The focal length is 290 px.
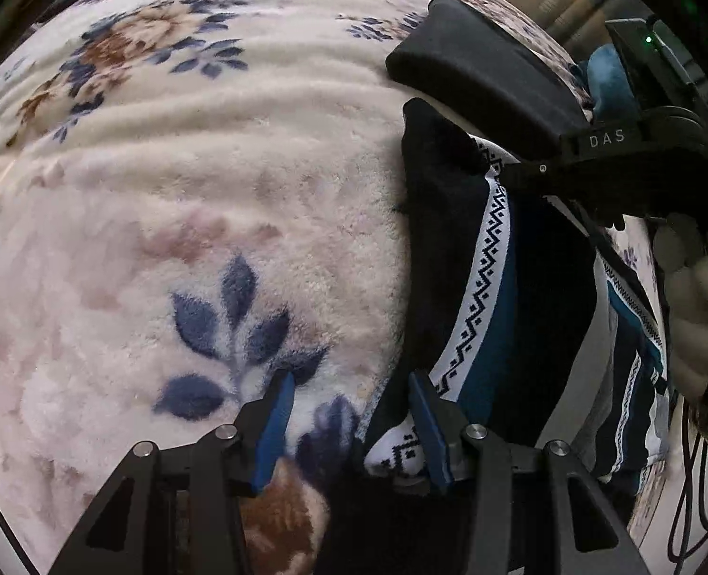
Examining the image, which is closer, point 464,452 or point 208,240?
point 464,452

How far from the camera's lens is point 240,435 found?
7.3cm

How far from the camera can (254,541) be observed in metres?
0.08

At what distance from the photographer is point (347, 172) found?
0.479ft

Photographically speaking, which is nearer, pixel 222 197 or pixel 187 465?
pixel 187 465

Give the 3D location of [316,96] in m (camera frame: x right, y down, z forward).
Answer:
(-0.023, -0.118, 0.151)

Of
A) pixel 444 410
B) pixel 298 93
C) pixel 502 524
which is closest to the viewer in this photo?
pixel 502 524

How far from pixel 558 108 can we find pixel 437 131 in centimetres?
18.7

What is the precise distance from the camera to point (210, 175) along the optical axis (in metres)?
0.12

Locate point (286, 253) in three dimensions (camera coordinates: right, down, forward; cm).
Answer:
(-2.9, -1.5, 12.2)

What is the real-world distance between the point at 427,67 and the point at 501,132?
8.5 cm

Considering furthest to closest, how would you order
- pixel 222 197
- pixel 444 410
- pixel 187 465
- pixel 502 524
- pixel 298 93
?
pixel 298 93 > pixel 222 197 > pixel 444 410 > pixel 187 465 > pixel 502 524

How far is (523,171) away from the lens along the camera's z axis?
16.8cm

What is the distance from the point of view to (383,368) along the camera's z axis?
0.12 metres

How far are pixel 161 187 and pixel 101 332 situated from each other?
0.223 ft

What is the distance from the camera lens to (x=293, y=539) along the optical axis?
3.40 inches

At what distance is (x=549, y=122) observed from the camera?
190mm

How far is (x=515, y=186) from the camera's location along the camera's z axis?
0.566 ft

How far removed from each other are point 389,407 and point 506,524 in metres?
0.08

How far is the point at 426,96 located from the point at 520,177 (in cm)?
9.9

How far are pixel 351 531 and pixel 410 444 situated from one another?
54mm

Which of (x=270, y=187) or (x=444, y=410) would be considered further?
(x=270, y=187)

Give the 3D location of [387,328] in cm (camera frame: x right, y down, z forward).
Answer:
(1.5, 1.8, 13.0)
